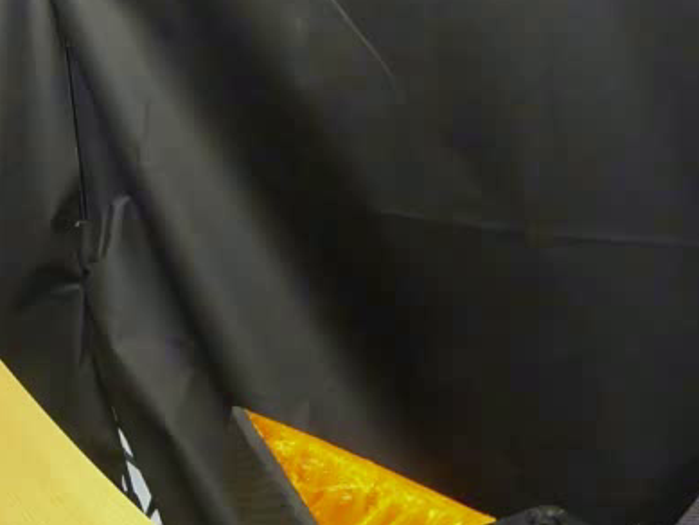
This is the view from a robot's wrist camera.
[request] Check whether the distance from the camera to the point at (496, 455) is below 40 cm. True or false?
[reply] False.
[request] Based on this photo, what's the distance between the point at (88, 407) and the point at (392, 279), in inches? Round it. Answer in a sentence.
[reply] The actual distance between the point at (88, 407) and the point at (392, 279) is close to 28 in.
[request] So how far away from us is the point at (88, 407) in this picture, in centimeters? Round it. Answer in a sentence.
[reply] From the lens, the point at (88, 407) is about 103 cm away.
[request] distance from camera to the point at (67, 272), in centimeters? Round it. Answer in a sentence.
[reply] From the viewpoint of this photo, the point at (67, 272) is 98 cm away.
